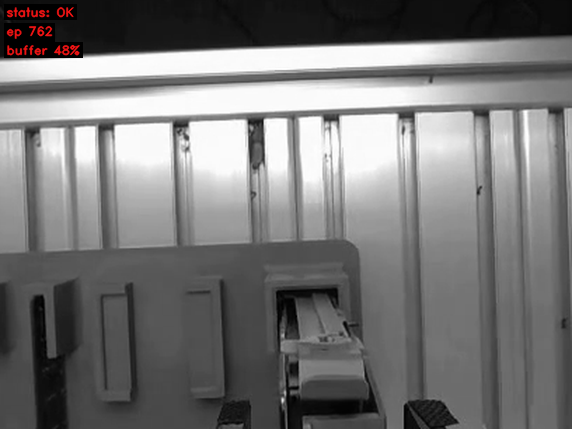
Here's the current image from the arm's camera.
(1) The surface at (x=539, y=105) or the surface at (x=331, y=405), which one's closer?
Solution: surface at (x=331, y=405)
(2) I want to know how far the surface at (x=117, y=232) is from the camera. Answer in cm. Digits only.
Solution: 29.7
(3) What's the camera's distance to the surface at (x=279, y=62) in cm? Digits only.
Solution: 29.1
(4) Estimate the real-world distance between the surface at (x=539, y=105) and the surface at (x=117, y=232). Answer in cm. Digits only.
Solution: 23.3
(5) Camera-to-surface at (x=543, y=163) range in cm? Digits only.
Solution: 29.1
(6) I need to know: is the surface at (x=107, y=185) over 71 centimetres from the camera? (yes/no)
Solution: No.
